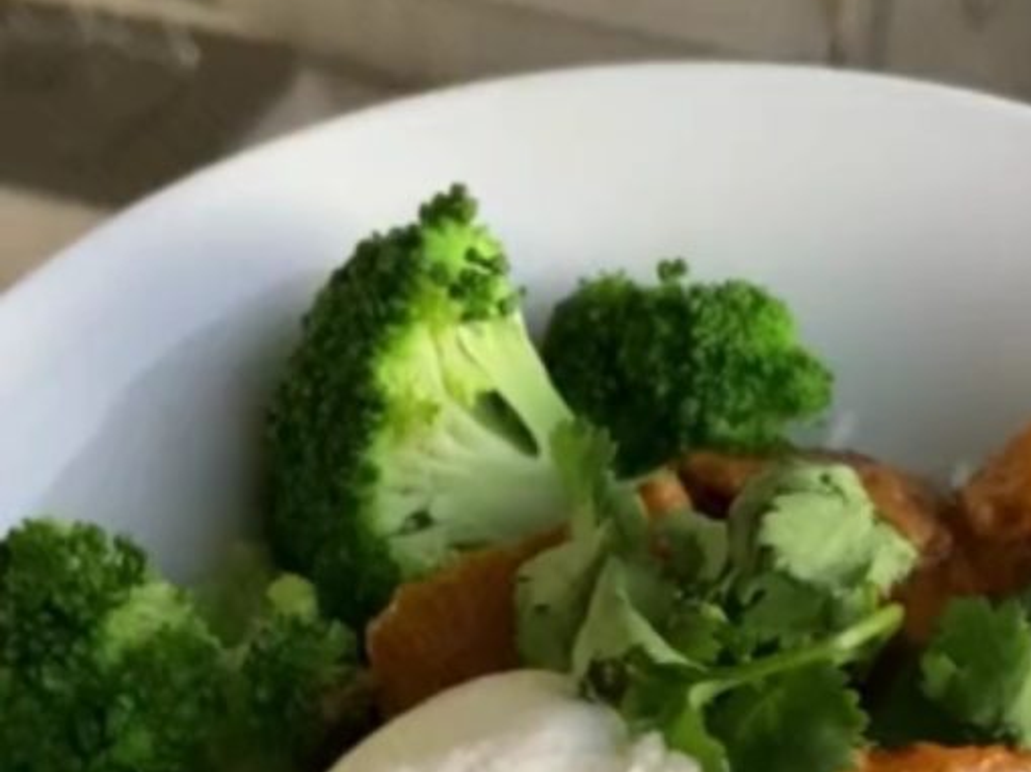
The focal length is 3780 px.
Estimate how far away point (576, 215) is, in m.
0.46
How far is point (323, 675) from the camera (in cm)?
41.1
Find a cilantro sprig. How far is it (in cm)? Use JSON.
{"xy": [726, 639], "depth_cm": 38.2}
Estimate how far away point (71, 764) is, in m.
0.41
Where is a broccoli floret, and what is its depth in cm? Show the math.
Location: (410, 416)
Edges: (355, 619), (466, 195)
Span in pixels = sqrt((466 - 355)^2 + (619 - 195)^2) = 438 px
Physical span: about 5.0 cm
Depth = focal length * physical span / span in pixels = 3780 * 5.0 / 438 = 43.2 cm
